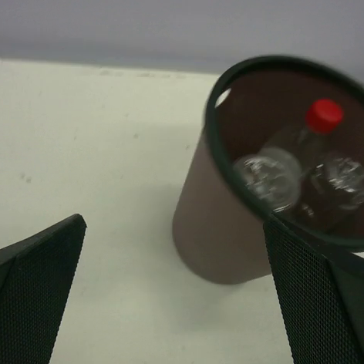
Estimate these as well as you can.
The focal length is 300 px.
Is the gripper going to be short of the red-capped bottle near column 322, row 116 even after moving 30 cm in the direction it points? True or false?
False.

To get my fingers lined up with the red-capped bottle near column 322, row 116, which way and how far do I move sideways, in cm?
14.1 right

